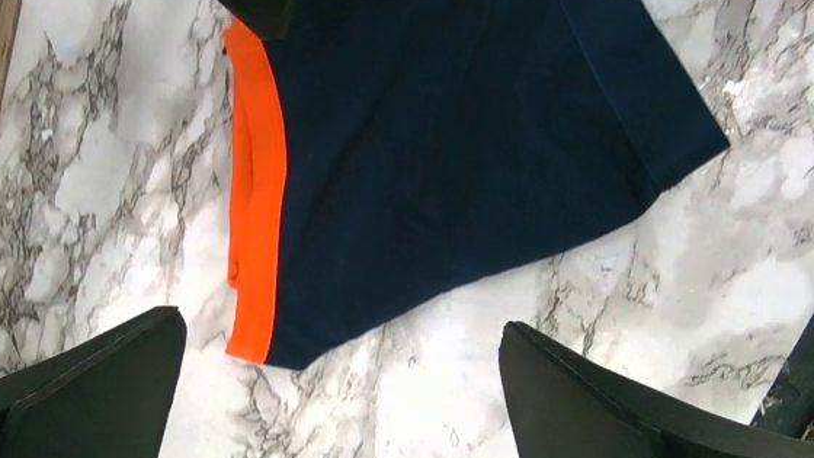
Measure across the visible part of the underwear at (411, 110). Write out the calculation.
Real size ~ 21.3 cm
Opposite edges: (231, 190), (643, 8)
Size in pixels = sqrt((643 - 231)**2 + (190 - 8)**2) = 450 px
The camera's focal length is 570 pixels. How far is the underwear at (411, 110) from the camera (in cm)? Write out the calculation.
Depth = focal length * real size / size in pixels = 570 * 21.3 / 450 = 27.0 cm
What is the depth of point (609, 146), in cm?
25.1
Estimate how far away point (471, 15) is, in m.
0.269
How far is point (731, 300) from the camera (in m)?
0.256
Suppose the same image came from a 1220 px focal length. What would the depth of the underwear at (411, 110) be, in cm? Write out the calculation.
Depth = focal length * real size / size in pixels = 1220 * 21.3 / 450 = 57.7 cm
